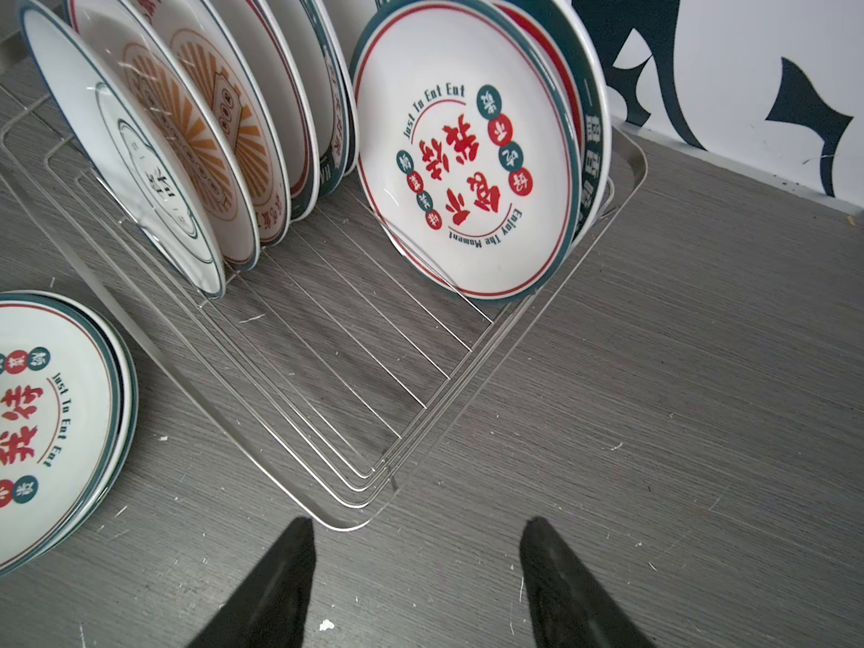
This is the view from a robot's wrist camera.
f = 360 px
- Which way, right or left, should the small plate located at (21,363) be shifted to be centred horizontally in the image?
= right
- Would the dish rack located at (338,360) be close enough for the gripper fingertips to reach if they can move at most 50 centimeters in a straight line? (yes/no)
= Yes
